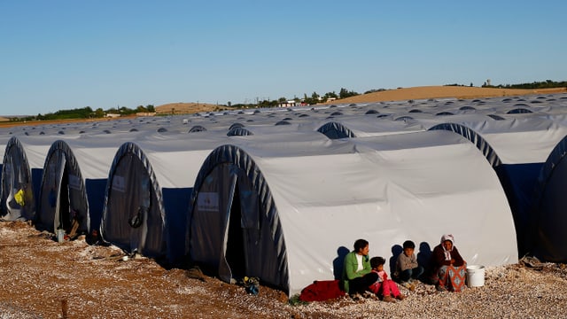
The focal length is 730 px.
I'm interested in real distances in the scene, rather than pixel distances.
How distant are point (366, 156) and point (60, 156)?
9.51 metres

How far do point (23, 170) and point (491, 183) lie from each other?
572 inches

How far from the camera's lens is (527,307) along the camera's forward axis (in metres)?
9.86

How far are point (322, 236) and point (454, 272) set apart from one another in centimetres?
204

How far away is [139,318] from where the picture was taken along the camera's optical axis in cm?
1002

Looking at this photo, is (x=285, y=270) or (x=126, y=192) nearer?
(x=285, y=270)

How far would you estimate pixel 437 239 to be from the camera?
39.4 feet

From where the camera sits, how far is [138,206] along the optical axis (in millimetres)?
15562

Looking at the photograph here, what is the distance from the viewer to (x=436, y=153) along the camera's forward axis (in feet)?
44.3

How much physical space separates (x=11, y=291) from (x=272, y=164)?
4.84 metres

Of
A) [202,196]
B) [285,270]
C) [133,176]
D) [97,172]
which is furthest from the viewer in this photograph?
[97,172]

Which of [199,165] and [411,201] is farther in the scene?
[199,165]

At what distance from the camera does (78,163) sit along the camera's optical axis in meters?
18.4

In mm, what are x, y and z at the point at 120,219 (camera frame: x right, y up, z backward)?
(-3626, -1334, -16391)

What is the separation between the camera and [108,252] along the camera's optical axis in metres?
15.9

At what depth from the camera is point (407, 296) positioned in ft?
35.3

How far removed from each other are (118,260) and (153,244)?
0.83m

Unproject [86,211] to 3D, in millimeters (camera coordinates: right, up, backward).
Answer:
(-4825, -1269, -17984)

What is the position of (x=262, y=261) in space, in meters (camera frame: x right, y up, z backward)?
(-0.33, -1.60, -11.51)

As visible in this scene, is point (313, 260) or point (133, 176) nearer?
point (313, 260)

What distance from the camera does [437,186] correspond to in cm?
1264

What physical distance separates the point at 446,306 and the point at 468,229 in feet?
7.91

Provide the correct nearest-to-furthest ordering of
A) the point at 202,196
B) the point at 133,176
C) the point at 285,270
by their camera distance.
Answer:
the point at 285,270
the point at 202,196
the point at 133,176
